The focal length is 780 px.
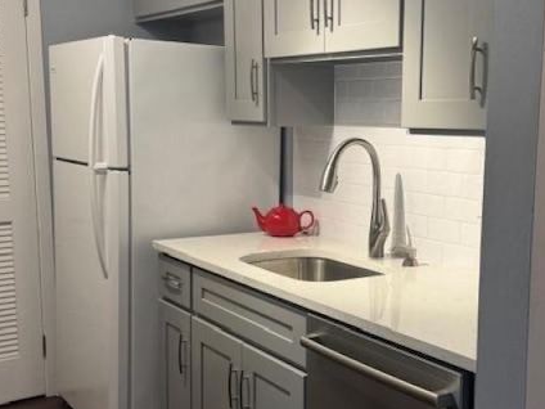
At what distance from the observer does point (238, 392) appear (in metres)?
2.60

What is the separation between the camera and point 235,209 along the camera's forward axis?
3.36 metres

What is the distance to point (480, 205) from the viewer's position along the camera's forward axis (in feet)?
8.18

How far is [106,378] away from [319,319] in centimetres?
136

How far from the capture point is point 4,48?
3676 mm

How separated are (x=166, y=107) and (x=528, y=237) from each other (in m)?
2.09

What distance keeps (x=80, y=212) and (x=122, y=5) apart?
1.20m

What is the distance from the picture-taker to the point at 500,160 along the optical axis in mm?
1317

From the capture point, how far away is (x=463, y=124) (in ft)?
6.81

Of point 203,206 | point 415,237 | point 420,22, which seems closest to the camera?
point 420,22

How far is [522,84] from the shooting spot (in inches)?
49.8

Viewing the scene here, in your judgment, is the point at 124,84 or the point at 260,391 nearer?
the point at 260,391

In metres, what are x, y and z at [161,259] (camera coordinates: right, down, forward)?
(-0.44, 0.22, 3.13)

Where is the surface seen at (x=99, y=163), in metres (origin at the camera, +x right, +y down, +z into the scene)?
(-0.68, -0.16, 3.11)

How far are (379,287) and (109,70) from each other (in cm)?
141

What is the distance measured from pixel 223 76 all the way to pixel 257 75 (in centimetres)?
30

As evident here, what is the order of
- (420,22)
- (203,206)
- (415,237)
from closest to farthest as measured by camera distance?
(420,22)
(415,237)
(203,206)

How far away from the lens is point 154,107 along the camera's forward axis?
10.2 ft

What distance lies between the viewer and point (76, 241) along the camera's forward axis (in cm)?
342

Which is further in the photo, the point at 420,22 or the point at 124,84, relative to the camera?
the point at 124,84

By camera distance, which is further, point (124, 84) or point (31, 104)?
point (31, 104)

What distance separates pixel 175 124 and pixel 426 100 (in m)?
1.27

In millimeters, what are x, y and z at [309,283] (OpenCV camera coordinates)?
(111, 240, 2355)
